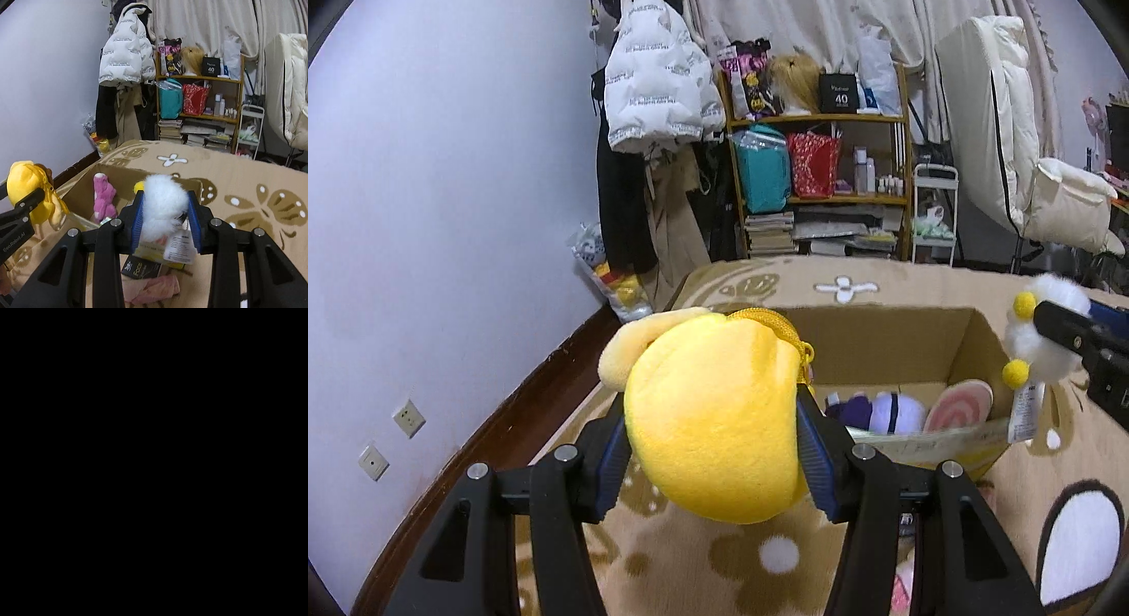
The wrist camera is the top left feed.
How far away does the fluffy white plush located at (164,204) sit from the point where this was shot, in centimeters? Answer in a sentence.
From the lens, the fluffy white plush located at (164,204) is about 9.4 cm away.
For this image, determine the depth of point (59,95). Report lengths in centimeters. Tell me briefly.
In camera coordinates, point (59,95) has a depth of 92.5 cm.
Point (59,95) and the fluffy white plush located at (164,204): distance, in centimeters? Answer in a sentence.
Measured point to point, point (59,95) and the fluffy white plush located at (164,204) are 124.3 cm apart.
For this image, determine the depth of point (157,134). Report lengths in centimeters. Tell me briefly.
From the lens, point (157,134) is about 132.3 cm away.
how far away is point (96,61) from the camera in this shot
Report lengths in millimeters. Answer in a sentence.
The estimated depth of point (96,61) from the camera is 1109 mm.
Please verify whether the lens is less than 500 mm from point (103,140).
No
